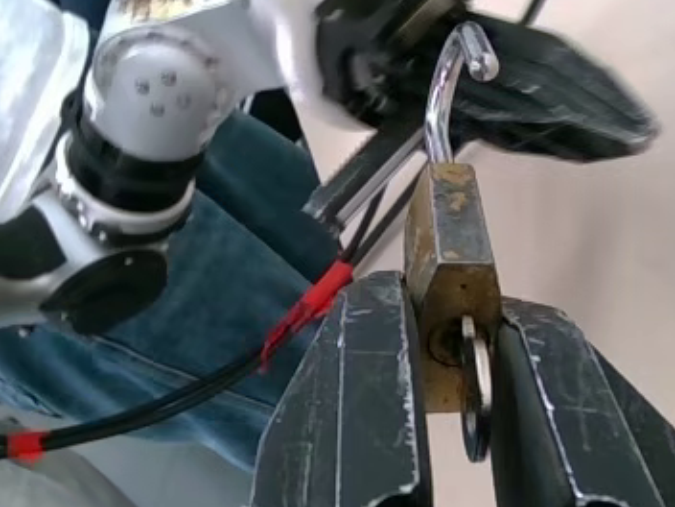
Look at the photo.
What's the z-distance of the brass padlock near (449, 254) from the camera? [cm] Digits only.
8.5
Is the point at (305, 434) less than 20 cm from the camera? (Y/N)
Y
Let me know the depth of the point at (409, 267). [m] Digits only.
0.098
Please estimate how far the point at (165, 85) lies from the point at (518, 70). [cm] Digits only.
15.4
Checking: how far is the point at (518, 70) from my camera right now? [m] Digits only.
0.188
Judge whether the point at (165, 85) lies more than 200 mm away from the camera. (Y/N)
Y
